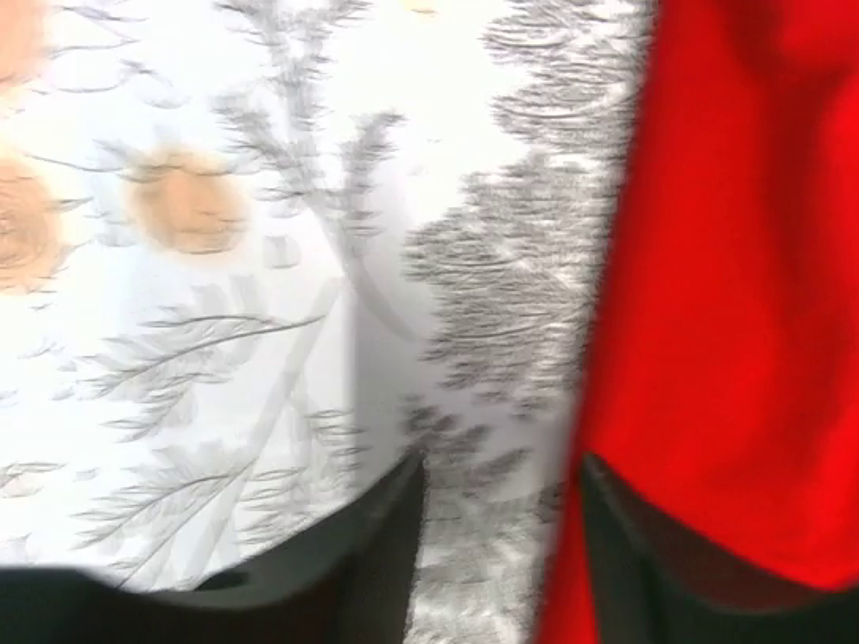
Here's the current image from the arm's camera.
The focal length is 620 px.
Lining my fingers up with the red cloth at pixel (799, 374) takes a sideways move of 76 mm to the right.
